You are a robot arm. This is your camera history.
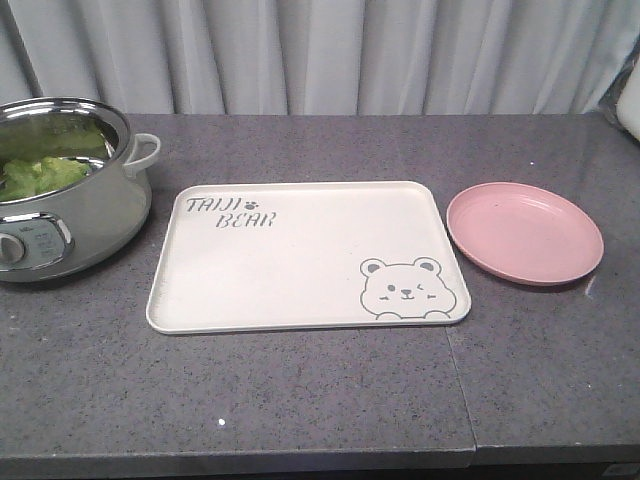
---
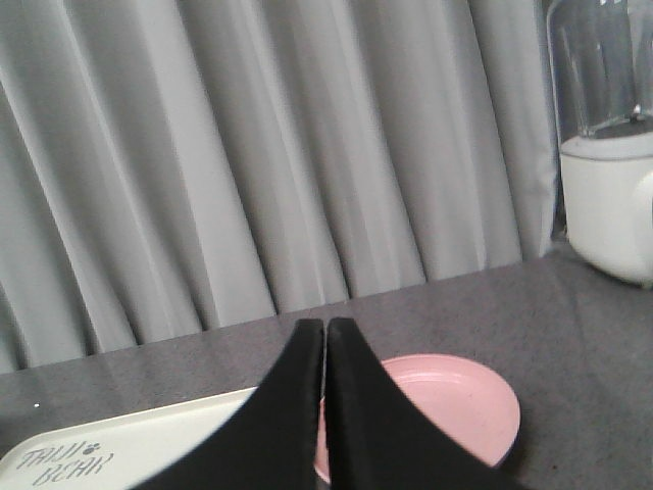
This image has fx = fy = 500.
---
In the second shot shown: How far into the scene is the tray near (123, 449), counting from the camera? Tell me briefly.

The tray near (123, 449) sits about 57.9 centimetres away.

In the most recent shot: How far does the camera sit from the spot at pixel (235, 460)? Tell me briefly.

The depth is 6.4 centimetres.

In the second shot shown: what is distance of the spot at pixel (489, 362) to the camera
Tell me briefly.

About 57.1 centimetres.

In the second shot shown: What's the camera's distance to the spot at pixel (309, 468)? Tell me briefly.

Around 6.2 centimetres.

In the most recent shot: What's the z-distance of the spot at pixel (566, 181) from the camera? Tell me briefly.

71.0 centimetres.

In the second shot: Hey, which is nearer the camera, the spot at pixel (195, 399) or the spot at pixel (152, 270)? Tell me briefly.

The spot at pixel (195, 399) is nearer.

